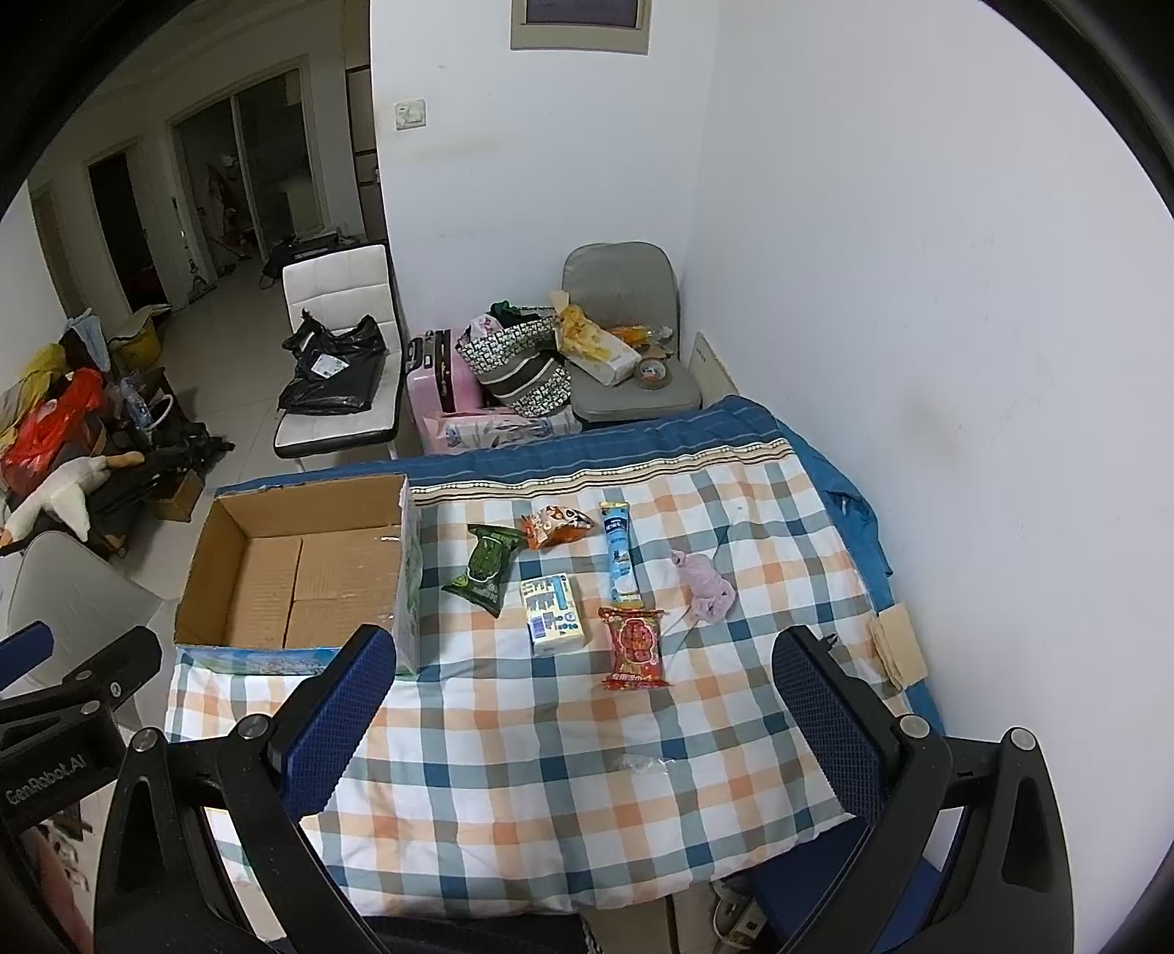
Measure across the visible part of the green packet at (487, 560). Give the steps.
Actual span ≈ 10.7 cm
Edges: (470, 602), (501, 527)
Span in the image = √((501 − 470)² + (602 − 527)²) = 81 px
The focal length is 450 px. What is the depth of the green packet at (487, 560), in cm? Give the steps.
Depth = focal length × actual span / span in the image = 450 × 10.7 / 81 = 59.4 cm
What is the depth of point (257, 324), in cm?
242.4
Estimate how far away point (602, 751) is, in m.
0.460
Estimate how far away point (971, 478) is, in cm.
43.5
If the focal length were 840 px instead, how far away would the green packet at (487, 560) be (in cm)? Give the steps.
Depth = focal length × actual span / span in the image = 840 × 10.7 / 81 = 111.0 cm
